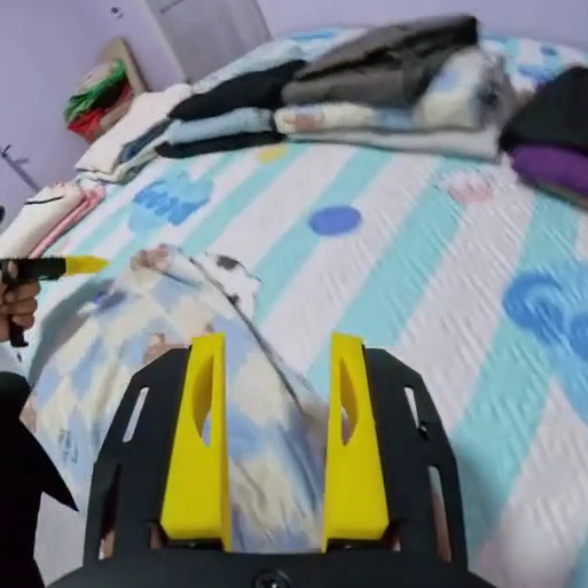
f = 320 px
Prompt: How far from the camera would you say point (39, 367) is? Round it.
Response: 45 cm.

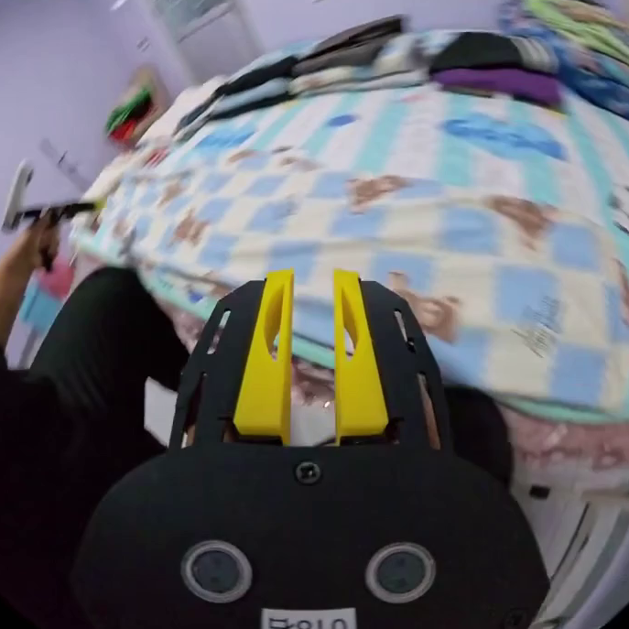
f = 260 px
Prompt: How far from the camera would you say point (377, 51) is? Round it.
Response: 48 cm.

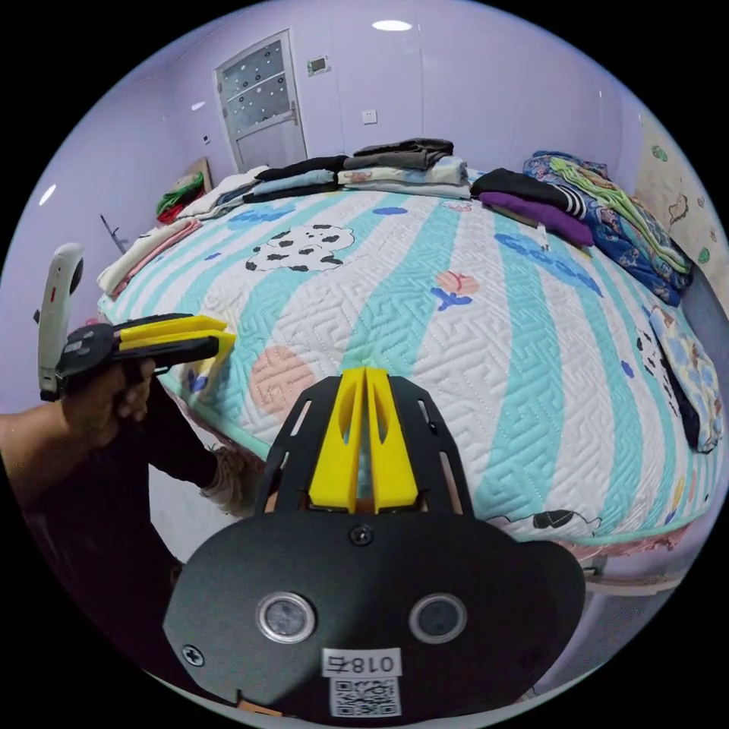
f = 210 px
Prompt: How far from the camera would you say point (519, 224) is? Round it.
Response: 41 cm.

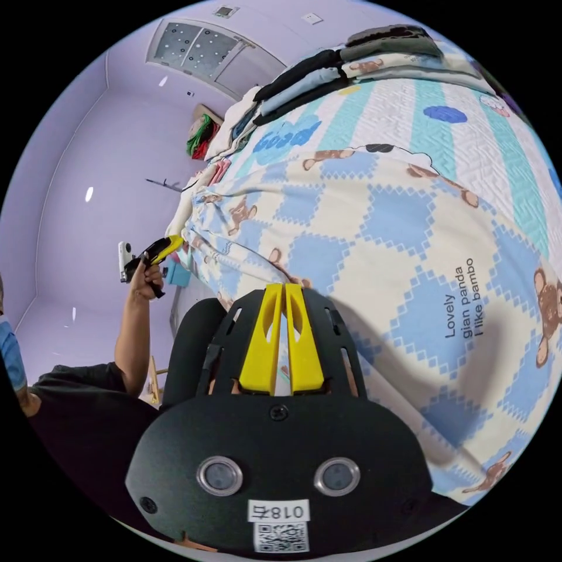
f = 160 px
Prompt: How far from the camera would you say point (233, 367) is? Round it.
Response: 6 cm.

